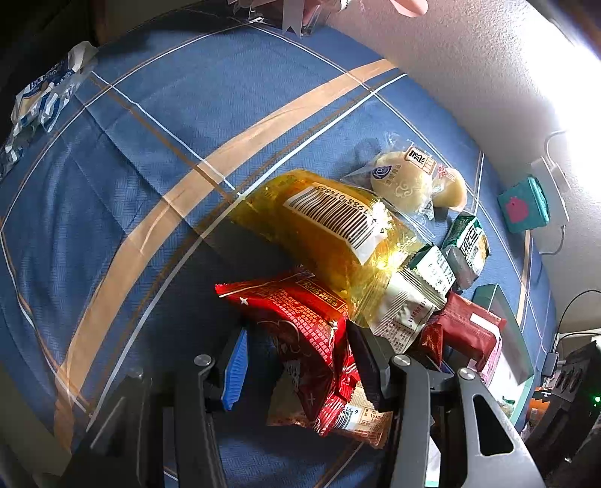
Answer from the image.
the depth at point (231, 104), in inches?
Roughly 6.8 in.
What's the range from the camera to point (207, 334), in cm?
Roughly 13.6 cm.
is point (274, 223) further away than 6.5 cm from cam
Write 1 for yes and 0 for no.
1
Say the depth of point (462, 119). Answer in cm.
Roughly 28.0 cm.
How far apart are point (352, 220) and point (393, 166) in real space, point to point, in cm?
Roughly 8.6 cm.
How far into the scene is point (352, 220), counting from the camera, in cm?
Roughly 10.5 cm.
